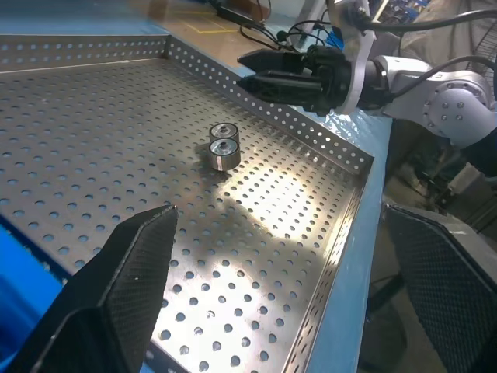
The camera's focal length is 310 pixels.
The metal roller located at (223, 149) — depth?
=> 322 mm
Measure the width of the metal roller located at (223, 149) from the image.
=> 32 mm
